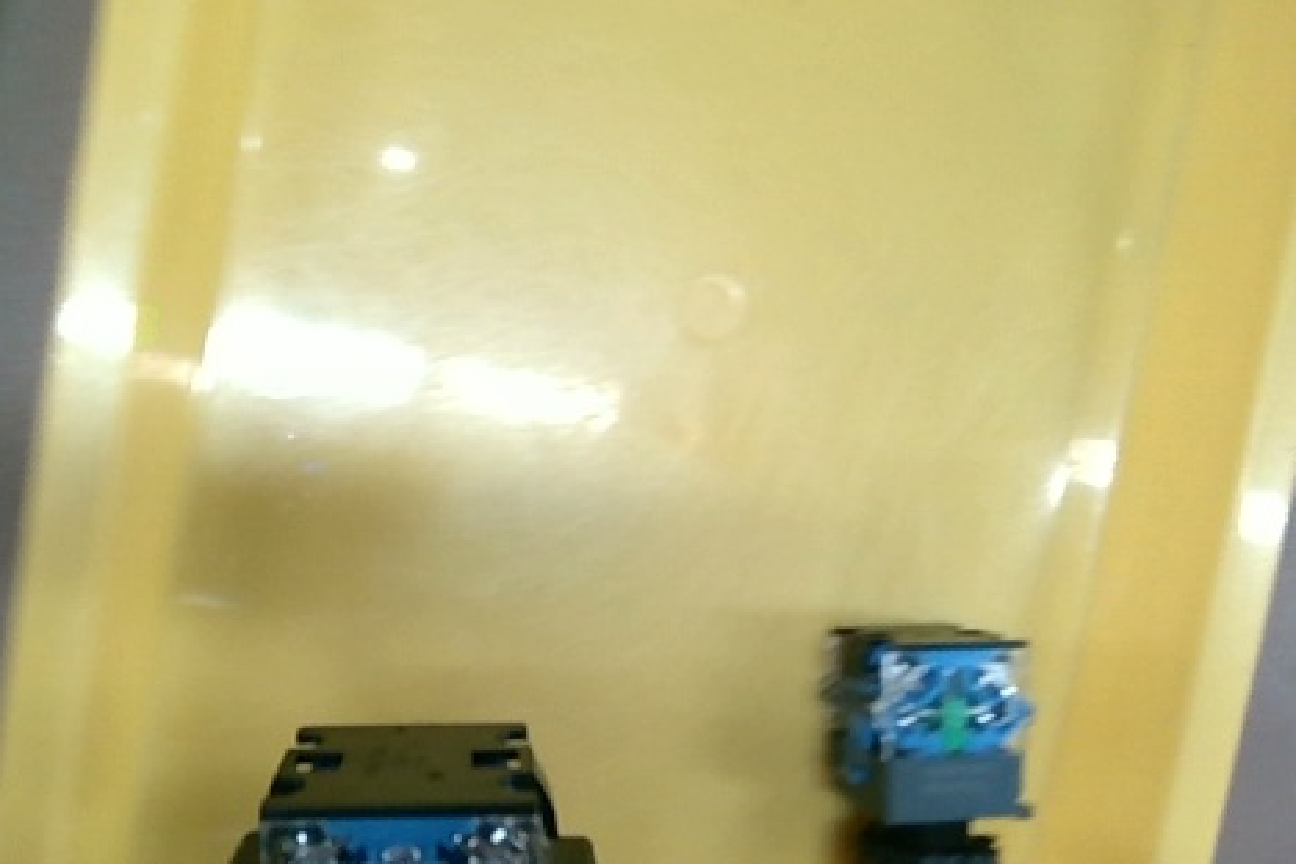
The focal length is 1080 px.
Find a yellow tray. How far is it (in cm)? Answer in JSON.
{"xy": [632, 264], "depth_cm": 24.0}
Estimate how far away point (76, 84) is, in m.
0.220
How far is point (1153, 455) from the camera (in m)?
0.254
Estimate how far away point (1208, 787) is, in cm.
24.3
